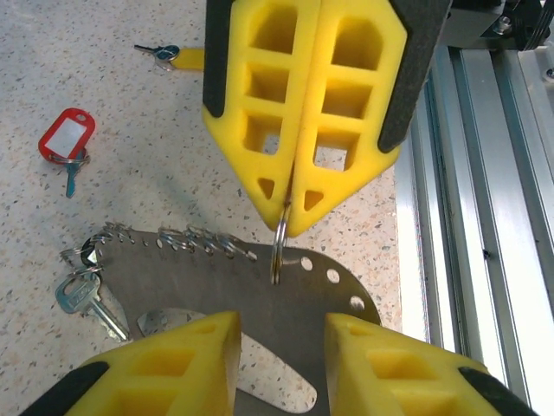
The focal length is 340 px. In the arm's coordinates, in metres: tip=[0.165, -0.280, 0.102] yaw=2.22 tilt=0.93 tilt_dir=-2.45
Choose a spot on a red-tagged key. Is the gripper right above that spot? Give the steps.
Red-tagged key: pixel (66, 138)
Where the gripper would land: (284, 337)
Offset right in the image: about -0.150 m
Offset up in the image: about 0.129 m
Image right, in the arm's axes = (cos(yaw), sin(yaw)) = (cos(2.22), sin(2.22)) = (-0.605, 0.797)
Image up, in the arm's axes = (-sin(yaw), cos(yaw)) = (-0.797, -0.605)
Move = offset right * image right + offset up * image up = -0.150 * (-0.605, 0.797) + 0.129 * (-0.797, -0.605) = (-0.012, -0.198) m
New position = tip + move = (0.165, -0.280) + (-0.012, -0.198) = (0.153, -0.478) m
Distance to move = sqrt((-0.012)^2 + (-0.198)^2) = 0.198 m
Lined up (within 0.02 m)? 0.198 >= 0.02, so no
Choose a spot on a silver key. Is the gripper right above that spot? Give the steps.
Silver key: pixel (81, 299)
Where the gripper would land: (284, 337)
Offset right in the image: about -0.119 m
Offset up in the image: about 0.025 m
Image right, in the arm's axes = (cos(yaw), sin(yaw)) = (cos(2.22), sin(2.22)) = (-0.605, 0.797)
Image up, in the arm's axes = (-sin(yaw), cos(yaw)) = (-0.797, -0.605)
Move = offset right * image right + offset up * image up = -0.119 * (-0.605, 0.797) + 0.025 * (-0.797, -0.605) = (0.052, -0.110) m
New position = tip + move = (0.165, -0.280) + (0.052, -0.110) = (0.217, -0.390) m
Distance to move = sqrt(0.052^2 + (-0.110)^2) = 0.122 m
Lined up (within 0.02 m)? 0.122 >= 0.02, so no
